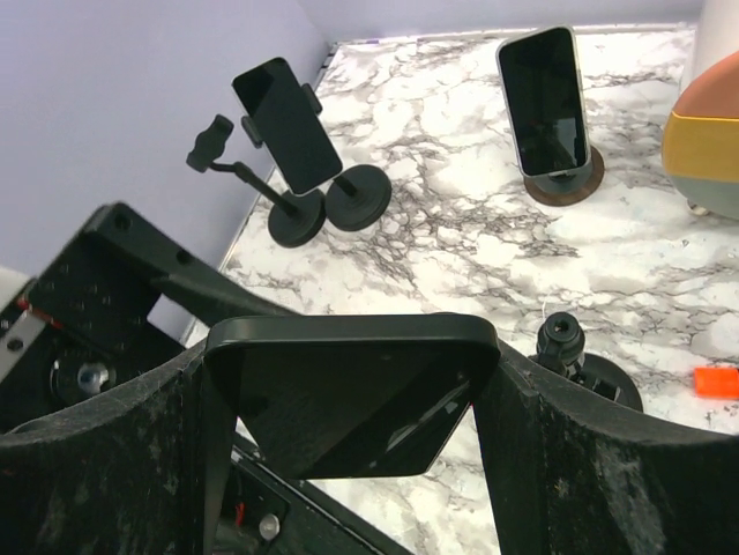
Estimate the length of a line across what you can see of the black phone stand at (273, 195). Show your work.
Actual span ≈ 22.5 cm
Edges: (202, 132), (316, 233)
Span in pixels = sqrt((316 - 202)^2 + (233 - 132)^2) = 152 px
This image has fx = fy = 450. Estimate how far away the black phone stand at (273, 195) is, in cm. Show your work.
Distance = focal length * actual span / span in pixels = 450 * 22.5 / 152 = 66.6 cm
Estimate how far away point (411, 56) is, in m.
0.778
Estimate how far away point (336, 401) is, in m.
0.123
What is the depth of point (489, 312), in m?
0.547
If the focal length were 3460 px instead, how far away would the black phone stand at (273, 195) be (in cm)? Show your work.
Distance = focal length * actual span / span in pixels = 3460 * 22.5 / 152 = 512.2 cm
